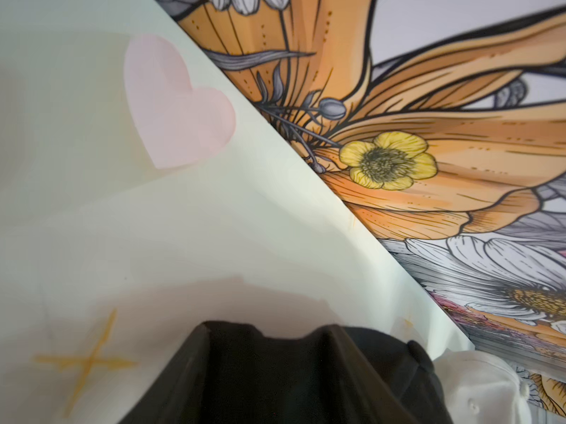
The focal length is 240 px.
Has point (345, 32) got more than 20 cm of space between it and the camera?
no

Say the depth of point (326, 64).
11.1 cm

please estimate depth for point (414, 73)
10.3 cm

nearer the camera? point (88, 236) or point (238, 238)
point (88, 236)

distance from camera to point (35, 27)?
7.1 cm

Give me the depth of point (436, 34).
8.7 cm

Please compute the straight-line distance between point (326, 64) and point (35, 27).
10.8 cm

